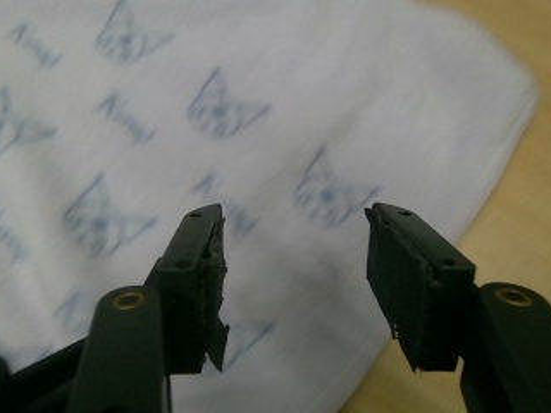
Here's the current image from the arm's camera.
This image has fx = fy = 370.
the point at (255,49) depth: 17.8cm.
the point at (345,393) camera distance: 14.0cm.
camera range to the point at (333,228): 15.8cm.
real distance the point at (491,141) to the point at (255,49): 11.8cm.
